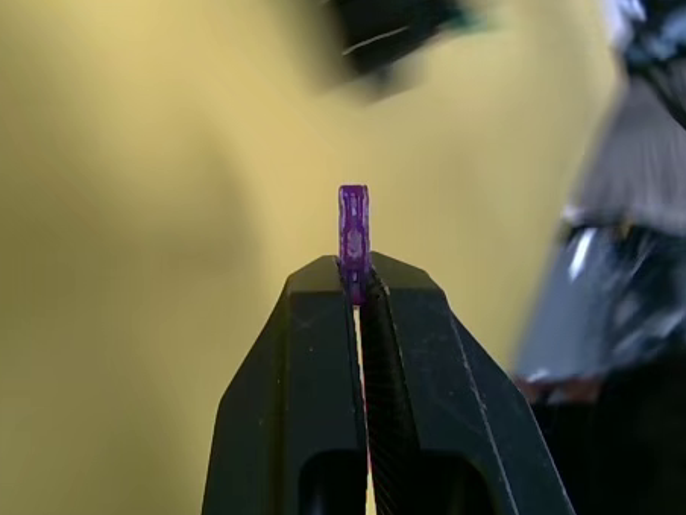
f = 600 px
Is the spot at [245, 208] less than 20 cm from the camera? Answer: Yes.
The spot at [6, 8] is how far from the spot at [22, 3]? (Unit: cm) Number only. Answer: 0.3
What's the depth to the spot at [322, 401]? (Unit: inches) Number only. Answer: 2.5
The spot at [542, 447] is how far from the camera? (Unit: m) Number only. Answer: 0.064
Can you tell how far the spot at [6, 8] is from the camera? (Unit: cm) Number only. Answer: 10.0
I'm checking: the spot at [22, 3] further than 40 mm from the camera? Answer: Yes.
